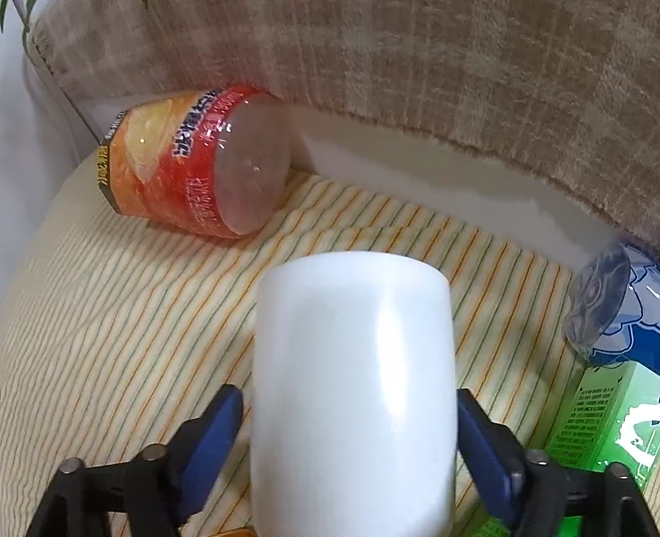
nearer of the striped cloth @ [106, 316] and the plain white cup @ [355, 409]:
the plain white cup
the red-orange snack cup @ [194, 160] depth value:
14.2 cm
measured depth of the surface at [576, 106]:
8.5 cm
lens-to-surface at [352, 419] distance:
7.4 cm
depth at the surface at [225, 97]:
14.8 cm
